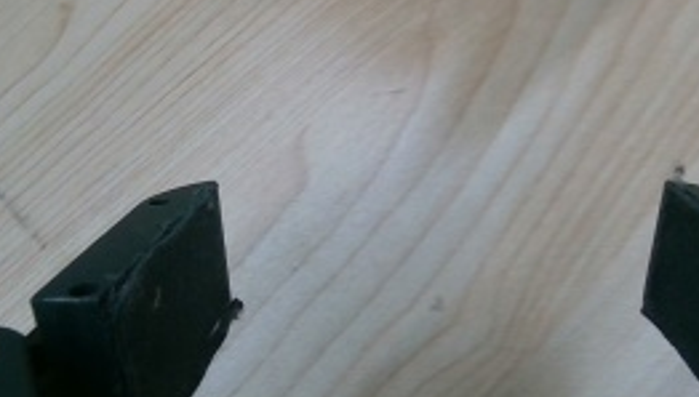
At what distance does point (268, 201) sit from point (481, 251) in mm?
59

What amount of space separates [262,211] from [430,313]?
0.175 feet

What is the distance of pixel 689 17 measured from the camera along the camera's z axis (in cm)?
16.3

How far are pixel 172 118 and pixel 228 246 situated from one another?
4.6 centimetres

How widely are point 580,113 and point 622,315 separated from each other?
5.7 centimetres

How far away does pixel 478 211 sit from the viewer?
0.15 m

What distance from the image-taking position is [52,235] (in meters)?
0.17

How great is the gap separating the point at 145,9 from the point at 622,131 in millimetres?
153

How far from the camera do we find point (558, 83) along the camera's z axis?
16.1 centimetres

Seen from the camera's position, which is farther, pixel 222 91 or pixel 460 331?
pixel 222 91

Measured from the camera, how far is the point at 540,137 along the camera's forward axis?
6.11 inches

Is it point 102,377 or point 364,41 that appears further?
point 364,41

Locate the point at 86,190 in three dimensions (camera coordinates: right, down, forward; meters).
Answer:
(-0.074, -0.002, 0.172)

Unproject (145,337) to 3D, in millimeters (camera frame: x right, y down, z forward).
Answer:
(-26, 18, 77)

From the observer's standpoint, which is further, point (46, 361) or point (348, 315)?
point (348, 315)

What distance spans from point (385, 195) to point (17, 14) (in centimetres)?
14.2

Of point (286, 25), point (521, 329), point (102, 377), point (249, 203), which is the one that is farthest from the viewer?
point (286, 25)

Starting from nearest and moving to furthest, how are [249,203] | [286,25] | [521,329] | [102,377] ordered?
[102,377], [521,329], [249,203], [286,25]

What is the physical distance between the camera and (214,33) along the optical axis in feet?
0.62

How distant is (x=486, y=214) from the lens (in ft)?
0.49

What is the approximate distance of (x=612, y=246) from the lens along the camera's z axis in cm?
14.0

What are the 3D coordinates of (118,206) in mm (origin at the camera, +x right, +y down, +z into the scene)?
(-64, 3, 168)

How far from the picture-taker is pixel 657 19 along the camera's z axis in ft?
0.54
